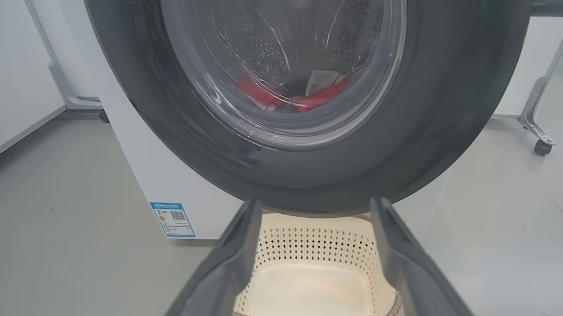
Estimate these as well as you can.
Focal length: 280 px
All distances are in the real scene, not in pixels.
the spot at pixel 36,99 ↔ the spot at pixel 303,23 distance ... 111 centimeters
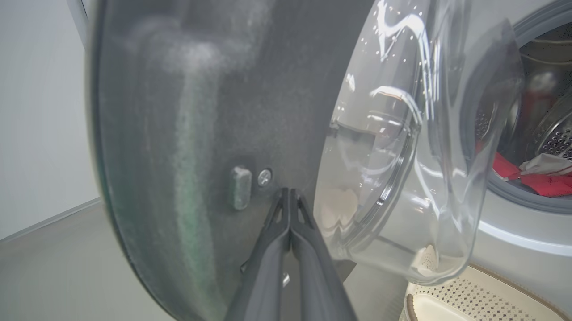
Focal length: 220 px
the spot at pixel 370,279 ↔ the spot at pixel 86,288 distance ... 69 centimeters
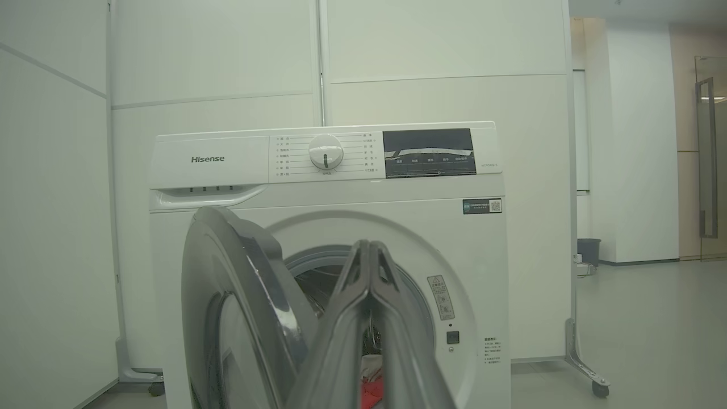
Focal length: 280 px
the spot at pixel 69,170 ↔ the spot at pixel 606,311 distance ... 288 centimeters
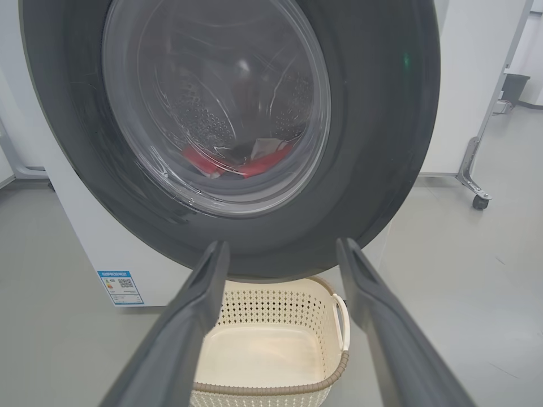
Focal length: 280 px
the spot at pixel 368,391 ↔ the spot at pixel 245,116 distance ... 55 centimeters
